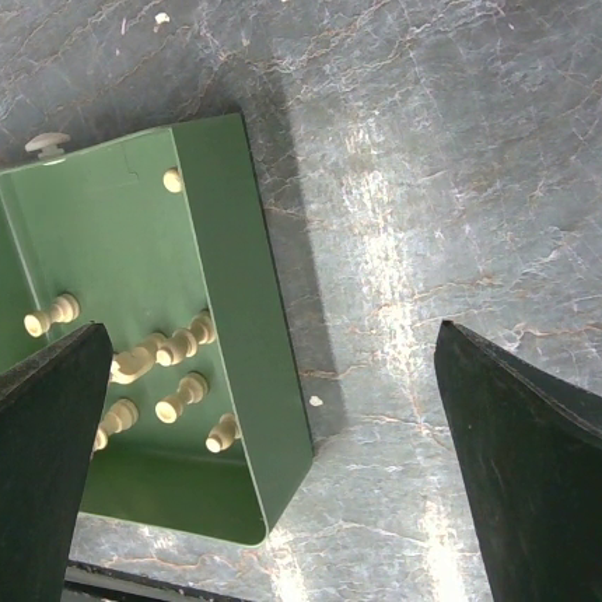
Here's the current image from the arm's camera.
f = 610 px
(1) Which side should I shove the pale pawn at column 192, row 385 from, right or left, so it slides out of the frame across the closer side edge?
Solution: Right
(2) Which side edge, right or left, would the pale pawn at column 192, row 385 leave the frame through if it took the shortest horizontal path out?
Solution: Left
